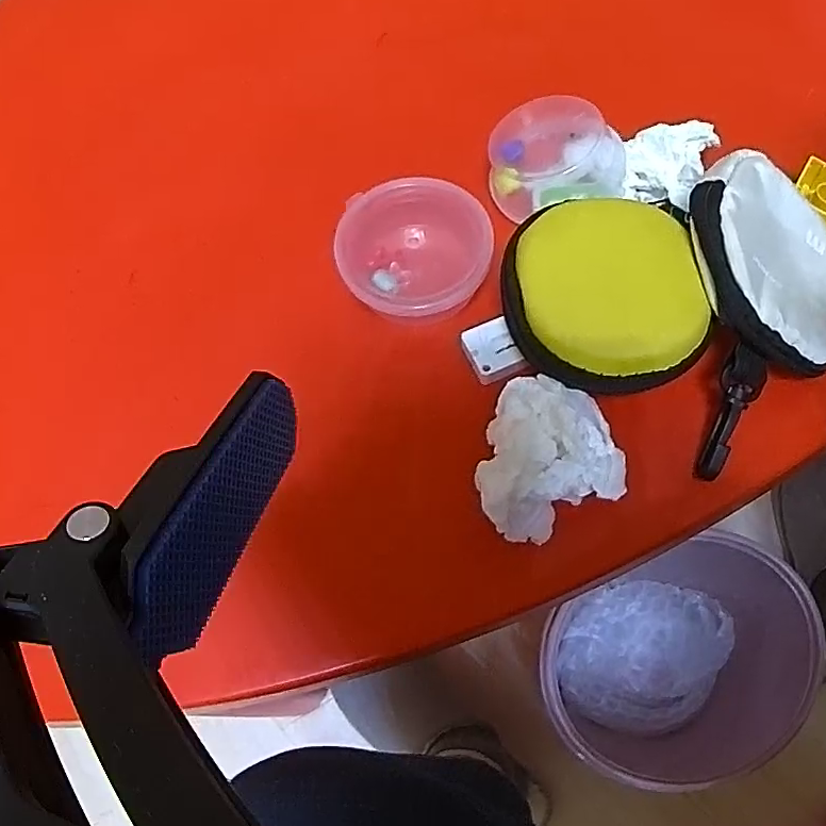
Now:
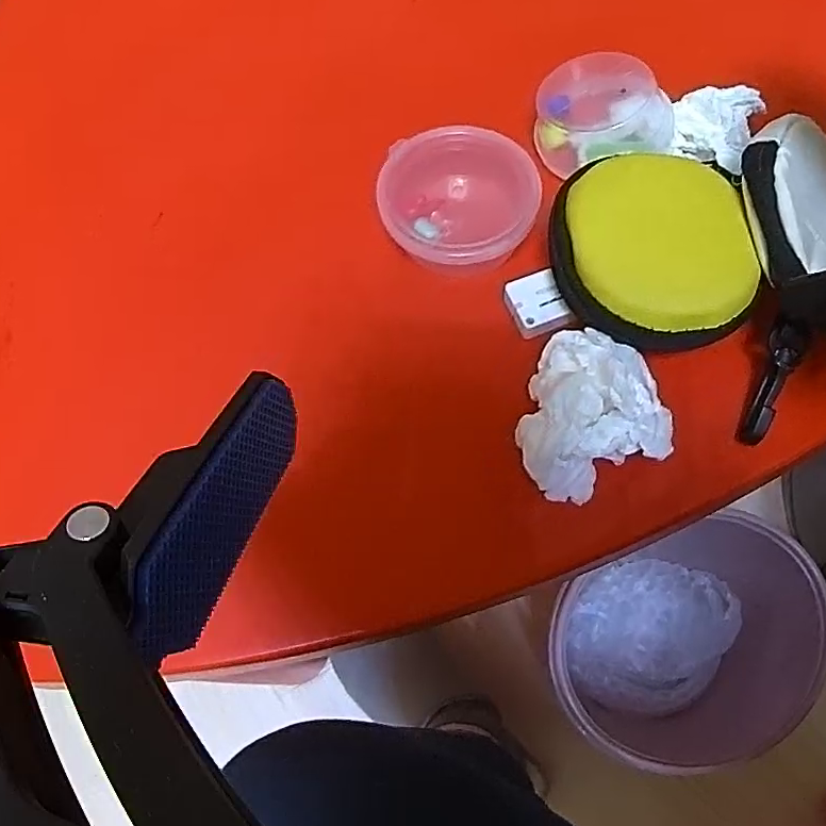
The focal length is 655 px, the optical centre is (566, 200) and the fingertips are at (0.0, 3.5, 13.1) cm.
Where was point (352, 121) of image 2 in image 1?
[314, 173]
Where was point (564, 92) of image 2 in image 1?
[517, 137]
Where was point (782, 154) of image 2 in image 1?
[729, 194]
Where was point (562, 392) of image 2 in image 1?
[516, 438]
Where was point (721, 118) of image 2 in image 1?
[673, 155]
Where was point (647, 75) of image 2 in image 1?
[596, 116]
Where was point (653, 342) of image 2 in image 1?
[604, 386]
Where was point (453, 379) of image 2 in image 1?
[413, 426]
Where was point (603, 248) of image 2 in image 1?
[552, 295]
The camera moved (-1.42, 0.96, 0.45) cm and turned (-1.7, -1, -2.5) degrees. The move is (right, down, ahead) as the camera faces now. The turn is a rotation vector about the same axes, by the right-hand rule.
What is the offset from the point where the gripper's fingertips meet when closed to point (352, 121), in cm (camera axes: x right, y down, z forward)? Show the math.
Same point in image 1: (314, 173)
Lens distortion: too large to triangulate
Depth ≈ 28.2 cm
Right of the camera ≈ -9.6 cm
Down from the camera ≈ -3.6 cm
Offset = (right, down, depth) − fingertips = (-9.6, -3.6, 28.2) − (0.0, 3.5, 13.1) = (-9.6, -7.1, 15.1) cm
Between the fingers? no
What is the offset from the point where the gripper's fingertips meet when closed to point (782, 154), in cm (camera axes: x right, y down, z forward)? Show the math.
Same point in image 1: (729, 194)
Lens distortion: too large to triangulate
Depth ≈ 22.4 cm
Right of the camera ≈ 7.7 cm
Down from the camera ≈ -1.6 cm
Offset = (right, down, depth) − fingertips = (7.7, -1.6, 22.4) − (0.0, 3.5, 13.1) = (7.7, -5.1, 9.3) cm
Between the fingers? no
